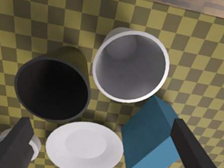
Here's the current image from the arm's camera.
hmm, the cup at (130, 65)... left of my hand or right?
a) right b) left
a
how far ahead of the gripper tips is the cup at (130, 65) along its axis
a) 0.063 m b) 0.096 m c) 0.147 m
c
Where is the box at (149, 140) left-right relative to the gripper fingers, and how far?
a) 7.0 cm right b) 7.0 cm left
a
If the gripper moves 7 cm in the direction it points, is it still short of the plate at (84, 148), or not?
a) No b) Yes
b
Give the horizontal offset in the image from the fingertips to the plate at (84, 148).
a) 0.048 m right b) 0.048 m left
b
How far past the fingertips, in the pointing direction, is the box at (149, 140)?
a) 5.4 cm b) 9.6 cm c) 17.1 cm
b
